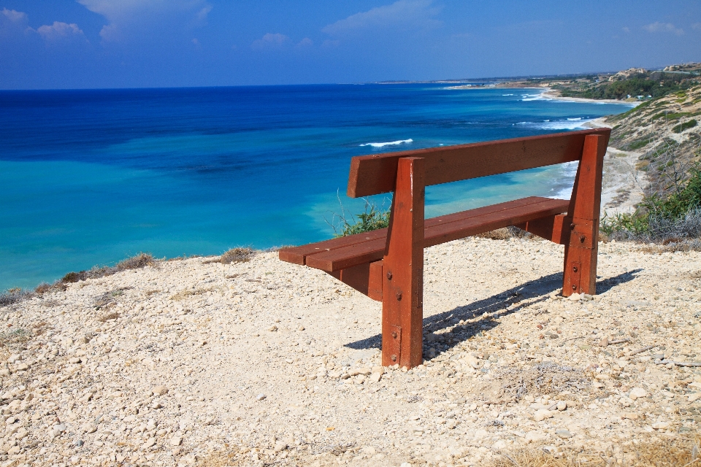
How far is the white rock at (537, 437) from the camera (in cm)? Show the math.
Endpoints: (525, 438), (547, 436)
True size: about 10.0 cm
Size in pixels = sqrt((547 - 525)^2 + (438 - 436)^2) = 22 px
Focal length: about 580 px
Distance = focal length * true size / size in pixels = 580 * 10.0 / 22 = 263.6 cm
